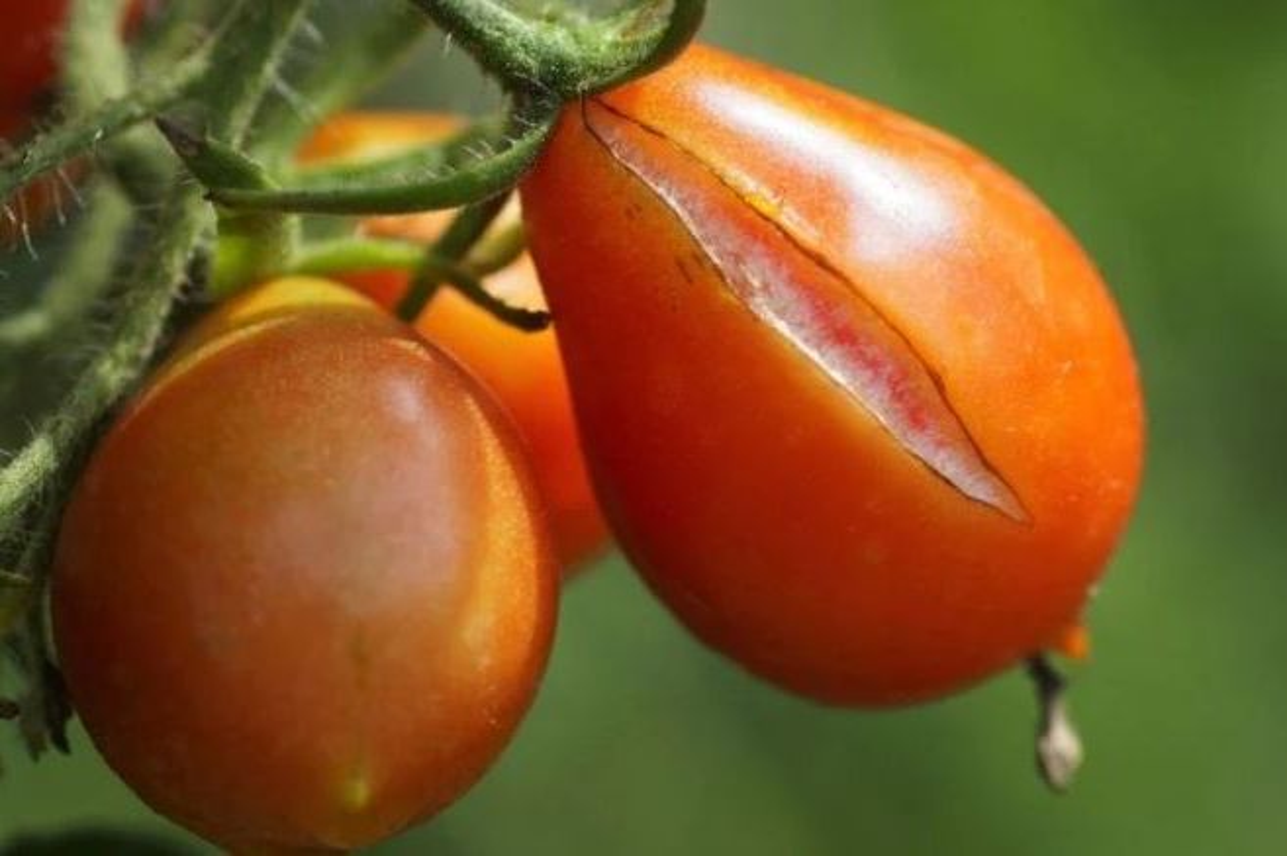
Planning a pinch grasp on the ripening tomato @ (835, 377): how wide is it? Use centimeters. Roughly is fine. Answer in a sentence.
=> The physical width of the ripening tomato @ (835, 377) comes out to 4 centimeters.
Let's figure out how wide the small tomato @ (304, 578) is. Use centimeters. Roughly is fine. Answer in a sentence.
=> The small tomato @ (304, 578) is approximately 4 centimeters in width.
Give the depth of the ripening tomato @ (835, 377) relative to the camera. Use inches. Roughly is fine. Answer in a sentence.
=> The estimated depth of the ripening tomato @ (835, 377) from the camera is 10 inches.
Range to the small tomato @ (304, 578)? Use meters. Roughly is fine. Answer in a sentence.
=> Seen from the camera, the small tomato @ (304, 578) lies at a depth of 0.25 meters.
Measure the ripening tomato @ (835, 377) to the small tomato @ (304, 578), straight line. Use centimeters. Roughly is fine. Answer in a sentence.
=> Taking depth into account, the ripening tomato @ (835, 377) and the small tomato @ (304, 578) are 4 centimeters apart.
